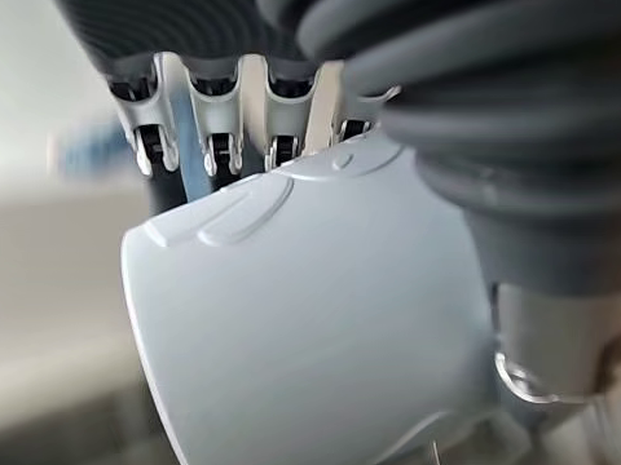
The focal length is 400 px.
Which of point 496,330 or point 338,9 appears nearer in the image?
point 338,9

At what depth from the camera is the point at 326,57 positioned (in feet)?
0.215

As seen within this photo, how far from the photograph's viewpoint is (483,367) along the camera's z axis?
8.5cm

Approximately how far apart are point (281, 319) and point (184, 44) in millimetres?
58

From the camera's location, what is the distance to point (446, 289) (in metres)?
0.084

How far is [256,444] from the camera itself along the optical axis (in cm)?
8.3

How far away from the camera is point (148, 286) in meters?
0.083

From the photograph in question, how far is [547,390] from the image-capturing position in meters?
0.081

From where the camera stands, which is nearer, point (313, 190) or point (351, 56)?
point (351, 56)

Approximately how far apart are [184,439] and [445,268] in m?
0.064

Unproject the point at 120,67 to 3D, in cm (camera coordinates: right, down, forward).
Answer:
(-4.8, -4.2, 10.1)

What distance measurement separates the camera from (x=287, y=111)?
137 millimetres

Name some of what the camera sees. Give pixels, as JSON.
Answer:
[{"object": "cup", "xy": [299, 341]}]

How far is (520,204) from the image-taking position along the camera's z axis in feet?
0.207

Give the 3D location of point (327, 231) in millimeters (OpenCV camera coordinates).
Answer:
(4, 0, 85)

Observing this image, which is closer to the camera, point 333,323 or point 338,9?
point 338,9

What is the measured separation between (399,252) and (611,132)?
0.130 feet

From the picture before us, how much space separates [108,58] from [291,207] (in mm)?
54
